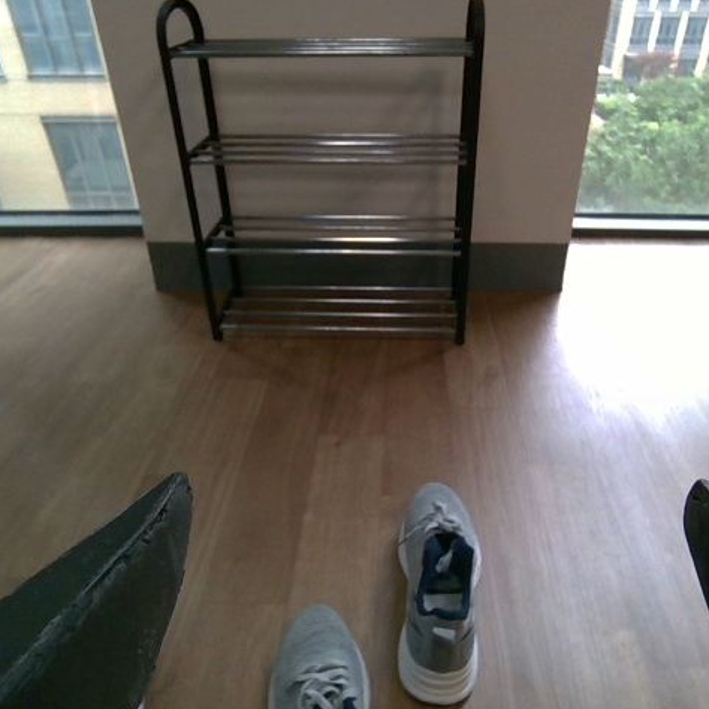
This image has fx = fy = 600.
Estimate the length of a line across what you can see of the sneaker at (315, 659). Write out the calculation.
Actual size: about 8.3 cm
Edge pixels: (277, 659), (362, 659)
Size in the image = 362 - 277 = 85 px
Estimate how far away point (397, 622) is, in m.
0.65
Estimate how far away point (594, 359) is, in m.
1.08
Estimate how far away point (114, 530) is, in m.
0.08
